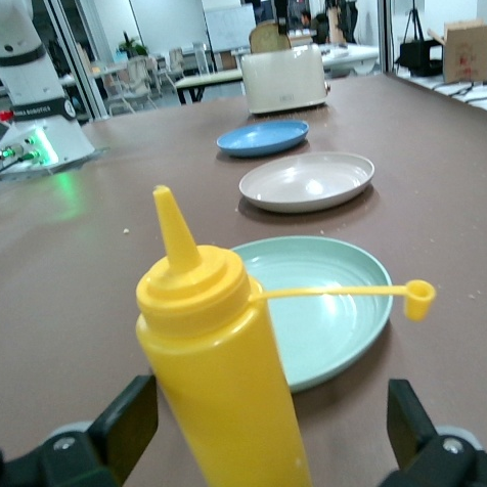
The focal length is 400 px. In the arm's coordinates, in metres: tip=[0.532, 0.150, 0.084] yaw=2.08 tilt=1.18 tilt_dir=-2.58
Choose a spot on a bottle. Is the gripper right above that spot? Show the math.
Bottle: pixel (219, 365)
Spot straight below the gripper: (276, 387)
Error right in the image ≈ -0.011 m
Error up in the image ≈ -0.021 m, ignoring height (the point only appears above the landing spot because of the viewpoint)
Image right, in the arm's axes = (cos(yaw), sin(yaw)) = (cos(2.08), sin(2.08)) = (-0.487, 0.873)
Image up, in the arm's axes = (-sin(yaw), cos(yaw)) = (-0.873, -0.487)
Move = error right · image right + error up · image up = -0.011 · (-0.487, 0.873) + (-0.021) · (-0.873, -0.487) = (0.024, 0.001) m
Goal = tip + move = (0.532, 0.150) + (0.024, 0.001) = (0.556, 0.151) m
Distance to move = √(0.024² + 0.001²) = 0.024 m
Lined up (within 0.02 m)? 0.024 ≥ 0.02, so no
